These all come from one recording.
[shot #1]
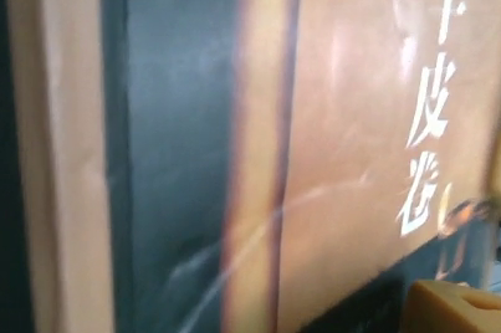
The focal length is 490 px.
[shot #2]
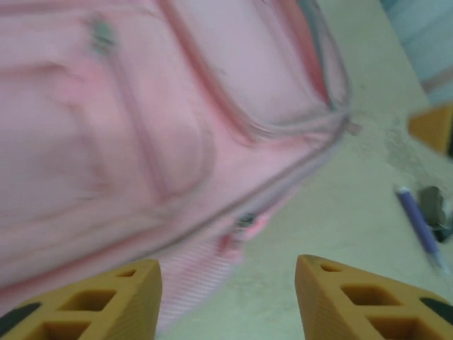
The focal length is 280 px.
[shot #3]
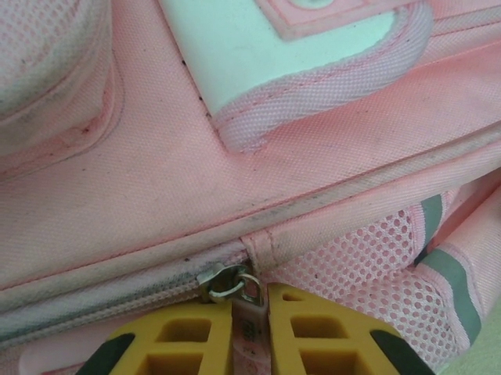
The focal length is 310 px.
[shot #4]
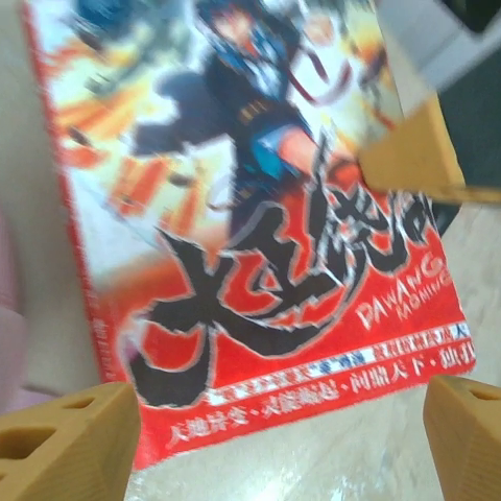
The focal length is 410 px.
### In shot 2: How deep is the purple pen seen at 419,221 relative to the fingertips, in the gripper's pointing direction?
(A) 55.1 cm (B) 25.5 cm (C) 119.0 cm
B

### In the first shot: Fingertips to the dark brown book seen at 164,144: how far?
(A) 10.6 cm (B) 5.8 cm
B

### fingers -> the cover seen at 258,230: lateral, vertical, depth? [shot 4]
1.0 cm to the left, 0.7 cm up and 8.3 cm forward.

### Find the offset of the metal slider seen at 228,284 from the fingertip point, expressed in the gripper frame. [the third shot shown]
0.7 cm to the left, 1.8 cm up and 1.2 cm back.

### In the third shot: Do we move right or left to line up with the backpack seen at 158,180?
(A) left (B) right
A

